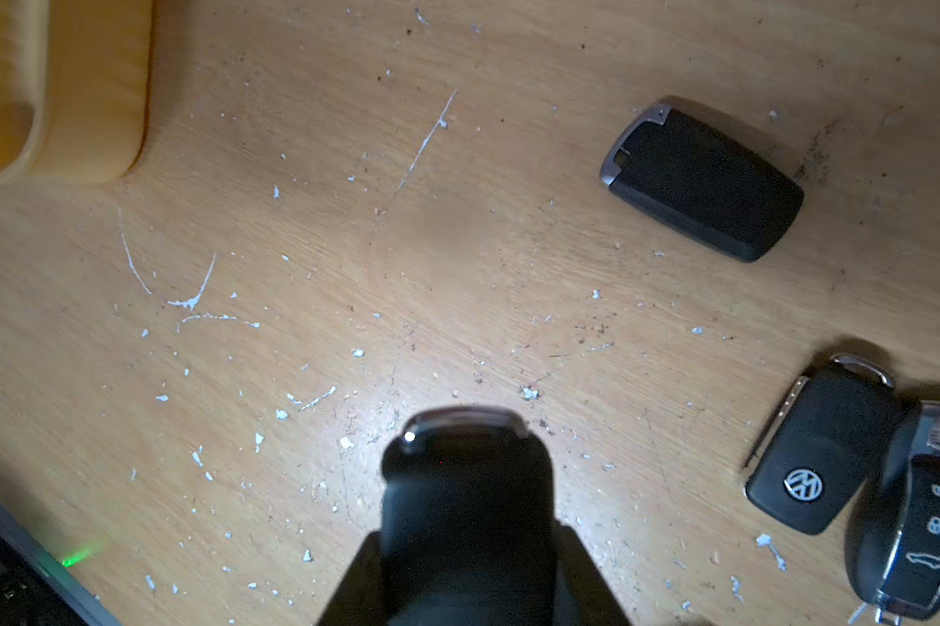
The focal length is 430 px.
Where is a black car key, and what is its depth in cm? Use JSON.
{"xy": [468, 549], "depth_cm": 7.4}
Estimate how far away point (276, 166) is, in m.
0.27
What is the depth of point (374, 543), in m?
0.09
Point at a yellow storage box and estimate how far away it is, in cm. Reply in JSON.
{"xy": [19, 16], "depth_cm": 31.6}
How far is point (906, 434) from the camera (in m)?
0.16
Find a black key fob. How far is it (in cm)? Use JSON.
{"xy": [687, 175], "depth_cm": 17.8}
